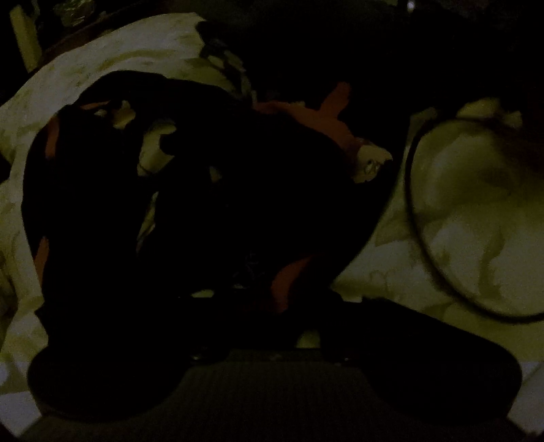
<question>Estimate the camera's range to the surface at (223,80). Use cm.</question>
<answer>31.2 centimetres</answer>
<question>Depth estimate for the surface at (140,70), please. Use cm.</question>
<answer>36.6 centimetres</answer>
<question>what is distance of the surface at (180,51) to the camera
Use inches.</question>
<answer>15.0 inches</answer>
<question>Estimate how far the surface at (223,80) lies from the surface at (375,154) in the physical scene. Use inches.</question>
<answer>10.0 inches</answer>
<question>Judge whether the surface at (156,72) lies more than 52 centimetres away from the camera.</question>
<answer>nope</answer>
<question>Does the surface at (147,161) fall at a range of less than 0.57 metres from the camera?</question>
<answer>yep</answer>
